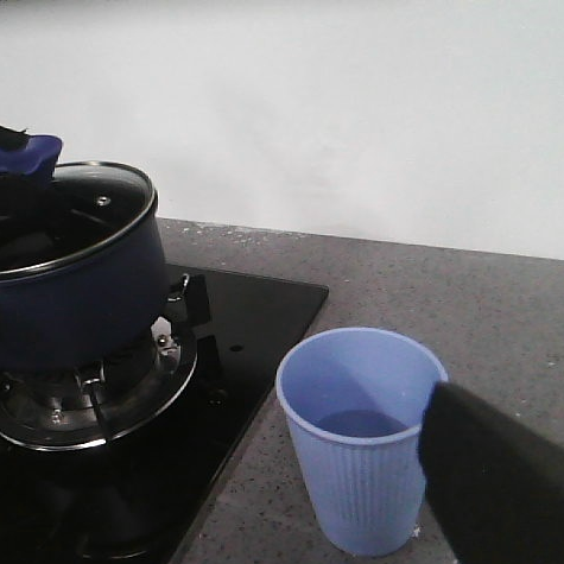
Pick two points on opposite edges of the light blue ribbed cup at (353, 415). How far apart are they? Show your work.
Actual span: about 11.8 cm
Endpoints: (328, 538), (371, 330)
Apparent span = sqrt((371 - 328)^2 + (538 - 330)^2) = 212 px
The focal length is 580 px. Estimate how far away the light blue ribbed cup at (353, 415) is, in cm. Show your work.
Distance = focal length * actual span / apparent span = 580 * 11.8 / 212 = 32.3 cm
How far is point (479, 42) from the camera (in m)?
0.46
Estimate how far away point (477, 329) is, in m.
0.47
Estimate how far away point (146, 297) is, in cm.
40.8
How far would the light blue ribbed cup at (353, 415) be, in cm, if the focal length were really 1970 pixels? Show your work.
Distance = focal length * actual span / apparent span = 1970 * 11.8 / 212 = 109.7 cm
